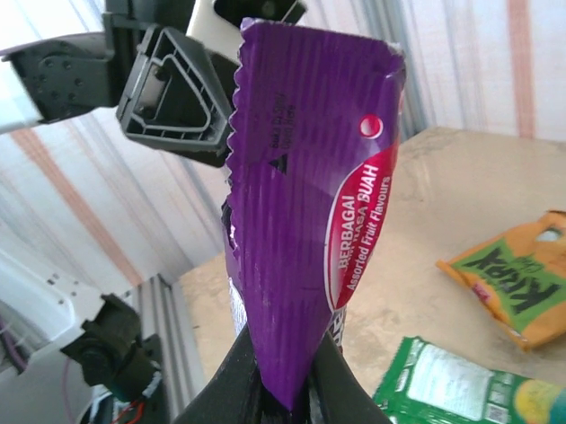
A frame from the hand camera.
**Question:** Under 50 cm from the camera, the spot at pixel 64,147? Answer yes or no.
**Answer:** no

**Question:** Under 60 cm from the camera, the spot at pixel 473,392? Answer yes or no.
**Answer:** yes

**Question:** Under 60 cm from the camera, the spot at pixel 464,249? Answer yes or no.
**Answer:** yes

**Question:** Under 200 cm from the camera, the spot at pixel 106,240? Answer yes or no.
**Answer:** yes

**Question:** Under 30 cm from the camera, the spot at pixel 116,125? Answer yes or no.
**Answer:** no

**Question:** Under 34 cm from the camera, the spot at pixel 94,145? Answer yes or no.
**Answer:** no

